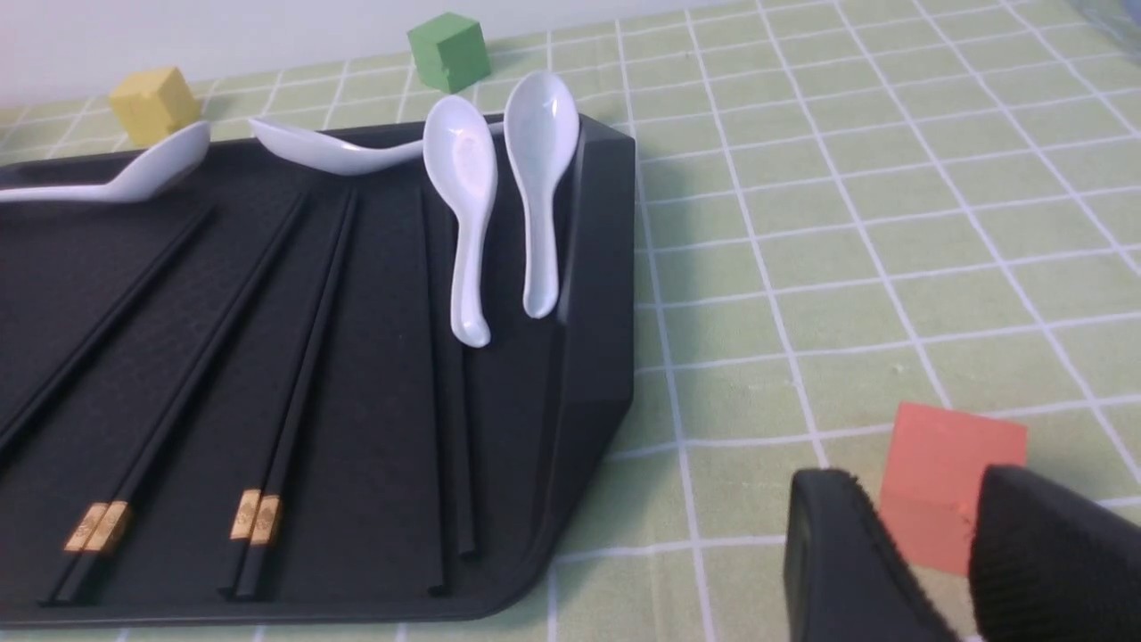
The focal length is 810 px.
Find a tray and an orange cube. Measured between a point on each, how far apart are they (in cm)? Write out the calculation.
Tray: pixel (164, 291), depth ≈ 43.0 cm
Orange cube: pixel (948, 442), depth ≈ 25.5 cm
Gap in the image plane ≈ 34.2 cm
Depth gap = 43.0 - 25.5 = 17.5 cm
Total distance = √(gap in the image plane² + depth gap²) = √(34.2² + 17.5²) = 38.4 cm
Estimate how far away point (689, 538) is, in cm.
27.6
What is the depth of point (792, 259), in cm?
37.2
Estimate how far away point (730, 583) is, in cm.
26.1
